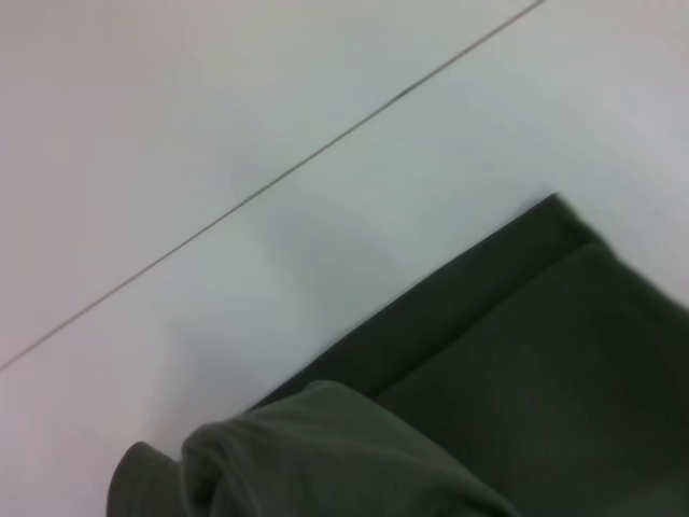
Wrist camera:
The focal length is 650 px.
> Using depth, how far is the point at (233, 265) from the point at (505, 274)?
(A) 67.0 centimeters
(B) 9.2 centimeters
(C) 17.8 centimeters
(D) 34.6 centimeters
(C) 17.8 centimeters
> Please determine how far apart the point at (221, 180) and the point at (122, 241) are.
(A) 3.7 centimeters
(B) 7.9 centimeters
(B) 7.9 centimeters
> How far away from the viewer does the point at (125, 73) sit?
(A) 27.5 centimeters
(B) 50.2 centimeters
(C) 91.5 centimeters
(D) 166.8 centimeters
(B) 50.2 centimeters
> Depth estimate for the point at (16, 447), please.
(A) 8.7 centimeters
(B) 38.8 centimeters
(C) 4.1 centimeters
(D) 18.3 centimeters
(B) 38.8 centimeters
